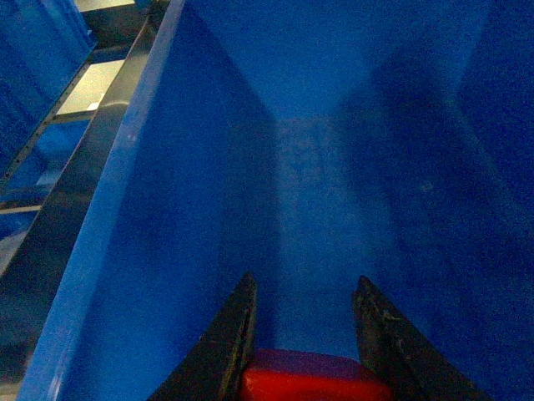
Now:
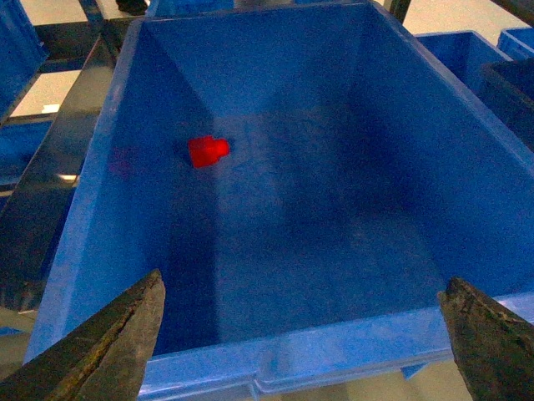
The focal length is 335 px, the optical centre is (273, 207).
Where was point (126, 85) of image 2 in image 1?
[153, 94]
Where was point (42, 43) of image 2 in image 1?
[89, 32]
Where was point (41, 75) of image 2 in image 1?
[89, 66]
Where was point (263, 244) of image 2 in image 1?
[341, 315]
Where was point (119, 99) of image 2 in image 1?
[140, 118]
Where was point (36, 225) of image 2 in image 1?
[58, 263]
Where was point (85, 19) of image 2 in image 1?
[132, 2]
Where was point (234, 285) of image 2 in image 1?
hidden
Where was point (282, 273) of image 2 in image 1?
hidden
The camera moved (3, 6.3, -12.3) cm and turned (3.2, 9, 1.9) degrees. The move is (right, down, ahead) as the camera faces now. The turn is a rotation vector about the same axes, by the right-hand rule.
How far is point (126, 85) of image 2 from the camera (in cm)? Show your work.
In image 1: (153, 94)
Lens distortion: small
Without the rotation = (153, 94) rotated by (-3.2, -9, -1.9) degrees = (89, 112)
Disparity in x = 89 - 126 = -37 px
Pixels from centre = 89 - 273 = -184 px
Depth = (focal length * move right - pixels from centre * move ahead) / disparity = (335 * 3 - (-184) * (-12.3)) / (-37) = (1005 - 2263.2) / (-37) = -1258.2 / (-37) = 34.0 cm
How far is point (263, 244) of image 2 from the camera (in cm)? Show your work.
In image 1: (341, 315)
Lens distortion: small
Without the rotation = (341, 315) rotated by (-3.2, -9, -1.9) degrees = (292, 332)
Disparity in y = 332 - 244 = 88 px
Pixels from centre = 332 - 207 = 125 px
Depth = (focal length * move down - pixels from centre * move ahead) / disparity = (335 * 6.3 - 125 * (-12.3)) / 88 = (2110.5 - (-1537.5)) / 88 = 3648 / 88 = 41.5 cm
